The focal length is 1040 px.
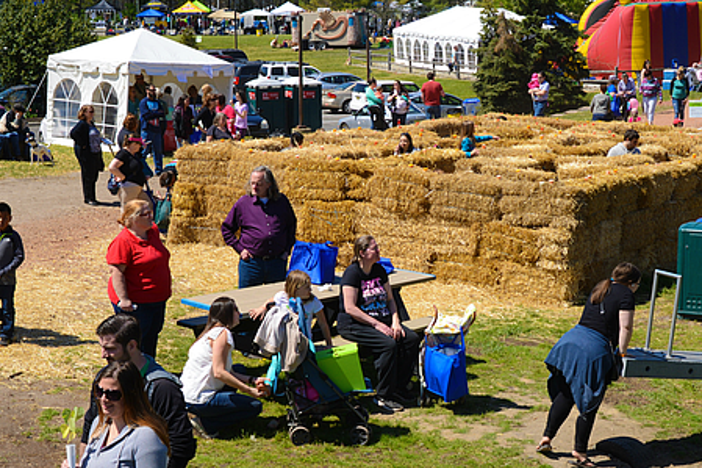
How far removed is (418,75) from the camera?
59864mm

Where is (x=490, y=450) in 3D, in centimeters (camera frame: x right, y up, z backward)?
(115, -178, -855)

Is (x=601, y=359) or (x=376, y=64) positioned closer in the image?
(x=601, y=359)

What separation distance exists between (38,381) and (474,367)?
4.35 meters

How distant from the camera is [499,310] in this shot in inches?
517

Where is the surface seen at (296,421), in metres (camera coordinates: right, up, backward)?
(-0.45, -1.57, -8.73)

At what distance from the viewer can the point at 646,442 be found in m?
8.77

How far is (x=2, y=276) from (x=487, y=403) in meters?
5.08

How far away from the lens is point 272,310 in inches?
339

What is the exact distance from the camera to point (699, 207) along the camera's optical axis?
15.8m

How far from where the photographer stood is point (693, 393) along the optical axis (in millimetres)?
10133

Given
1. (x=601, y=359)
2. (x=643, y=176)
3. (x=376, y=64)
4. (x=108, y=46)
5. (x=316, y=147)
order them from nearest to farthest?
(x=601, y=359), (x=643, y=176), (x=316, y=147), (x=108, y=46), (x=376, y=64)

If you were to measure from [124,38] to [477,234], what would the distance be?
678 inches

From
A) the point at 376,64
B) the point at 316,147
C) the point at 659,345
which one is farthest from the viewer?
the point at 376,64

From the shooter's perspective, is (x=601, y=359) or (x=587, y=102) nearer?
(x=601, y=359)

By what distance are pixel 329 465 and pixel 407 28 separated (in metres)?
55.0

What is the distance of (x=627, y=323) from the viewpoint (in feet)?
26.6

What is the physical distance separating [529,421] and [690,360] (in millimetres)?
1539

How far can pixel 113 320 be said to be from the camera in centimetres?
595

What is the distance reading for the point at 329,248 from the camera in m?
11.3

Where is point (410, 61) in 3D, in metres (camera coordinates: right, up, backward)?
(3.53, 10.20, -61.66)

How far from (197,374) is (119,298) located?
1.01 m

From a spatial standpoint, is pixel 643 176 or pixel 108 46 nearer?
pixel 643 176
